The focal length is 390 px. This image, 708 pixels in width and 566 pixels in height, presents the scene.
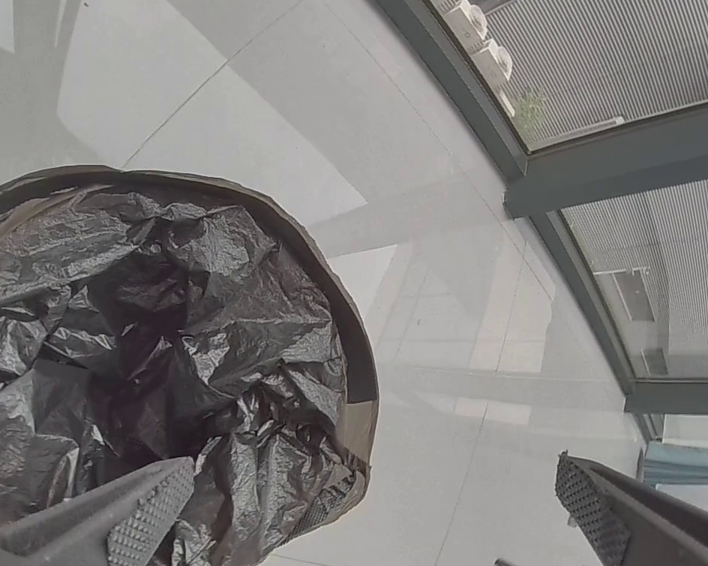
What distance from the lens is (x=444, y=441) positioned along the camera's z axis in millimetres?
667

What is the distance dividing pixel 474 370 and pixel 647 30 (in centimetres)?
80.2

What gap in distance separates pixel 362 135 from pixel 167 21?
352 millimetres

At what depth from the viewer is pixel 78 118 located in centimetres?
34.8

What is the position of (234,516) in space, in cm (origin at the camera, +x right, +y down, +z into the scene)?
(-6.1, 11.9, 17.6)

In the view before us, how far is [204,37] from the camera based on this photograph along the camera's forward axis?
45.8 centimetres

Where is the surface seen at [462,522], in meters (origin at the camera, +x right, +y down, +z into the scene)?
(0.211, 0.474, 0.676)

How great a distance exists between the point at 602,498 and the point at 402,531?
63.7cm

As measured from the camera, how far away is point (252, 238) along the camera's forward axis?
0.173 meters

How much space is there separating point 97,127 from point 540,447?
1114mm

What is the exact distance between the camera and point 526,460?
33.54 inches

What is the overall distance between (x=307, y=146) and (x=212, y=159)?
0.509 feet

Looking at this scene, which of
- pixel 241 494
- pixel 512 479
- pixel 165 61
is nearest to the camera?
pixel 241 494

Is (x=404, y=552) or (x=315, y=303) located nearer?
(x=315, y=303)

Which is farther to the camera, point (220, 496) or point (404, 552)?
point (404, 552)

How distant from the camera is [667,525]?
0.167 feet

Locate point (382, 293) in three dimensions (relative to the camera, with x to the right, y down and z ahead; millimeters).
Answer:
(45, 17, 619)

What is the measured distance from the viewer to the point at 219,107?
1.539 feet

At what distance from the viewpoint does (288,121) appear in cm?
54.0

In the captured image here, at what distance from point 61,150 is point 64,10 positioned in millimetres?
184

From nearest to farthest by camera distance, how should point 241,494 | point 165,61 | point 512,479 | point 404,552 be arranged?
1. point 241,494
2. point 165,61
3. point 404,552
4. point 512,479

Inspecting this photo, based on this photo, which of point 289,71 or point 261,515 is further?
point 289,71

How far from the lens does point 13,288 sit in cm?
12.8
